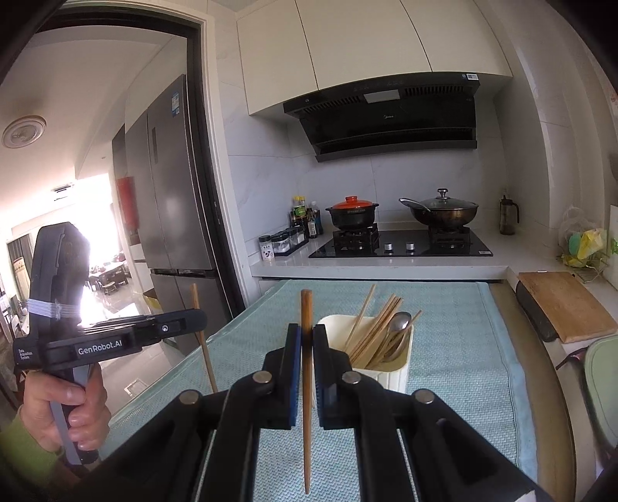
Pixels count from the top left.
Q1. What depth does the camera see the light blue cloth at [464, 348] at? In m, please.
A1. 0.405m

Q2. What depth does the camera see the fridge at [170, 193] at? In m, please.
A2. 1.067m

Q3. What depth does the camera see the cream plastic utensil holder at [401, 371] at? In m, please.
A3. 0.262m

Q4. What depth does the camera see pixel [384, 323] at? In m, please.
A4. 0.363m

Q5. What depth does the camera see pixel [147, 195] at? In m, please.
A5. 1.194m

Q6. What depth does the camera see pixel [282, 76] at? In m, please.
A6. 0.838m

